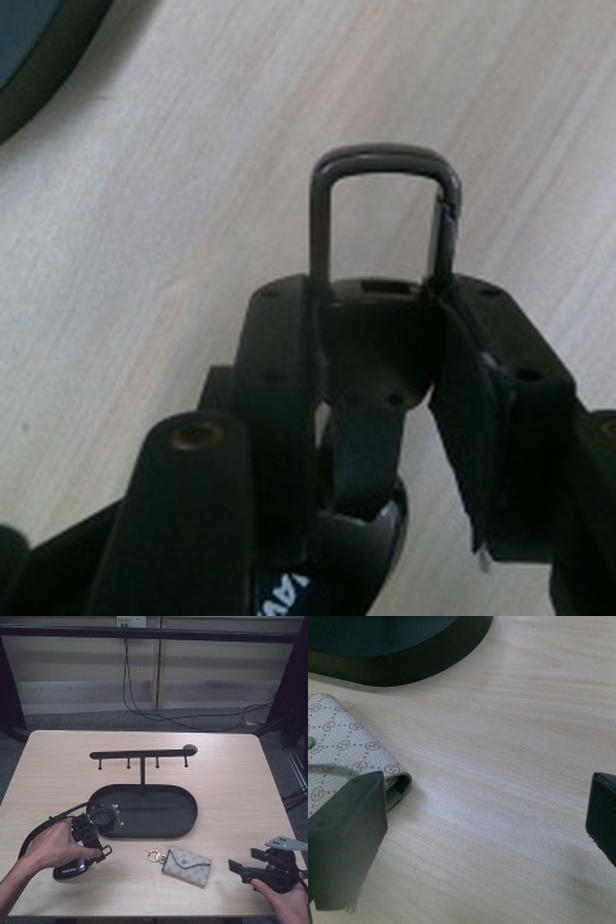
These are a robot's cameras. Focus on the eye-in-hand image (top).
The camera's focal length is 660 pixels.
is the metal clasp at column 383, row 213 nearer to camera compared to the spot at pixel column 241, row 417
no
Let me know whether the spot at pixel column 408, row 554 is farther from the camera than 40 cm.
no
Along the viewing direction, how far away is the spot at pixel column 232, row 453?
approx. 6.8 cm
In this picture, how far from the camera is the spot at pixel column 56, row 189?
approx. 14.4 cm
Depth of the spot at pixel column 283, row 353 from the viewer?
approx. 8.4 cm
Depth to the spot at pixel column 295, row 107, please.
approx. 14.4 cm
